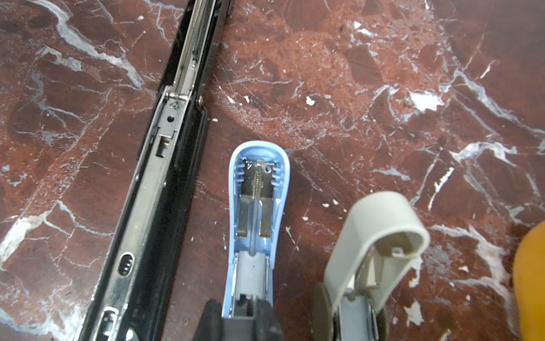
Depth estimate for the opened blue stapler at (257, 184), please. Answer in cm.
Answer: 13.3 cm
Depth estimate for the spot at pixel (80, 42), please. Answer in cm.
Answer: 17.3 cm
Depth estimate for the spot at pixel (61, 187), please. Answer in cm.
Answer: 14.5 cm
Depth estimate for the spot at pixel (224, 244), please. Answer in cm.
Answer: 15.1 cm
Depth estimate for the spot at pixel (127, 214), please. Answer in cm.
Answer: 12.0 cm
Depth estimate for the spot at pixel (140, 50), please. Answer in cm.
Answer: 17.8 cm
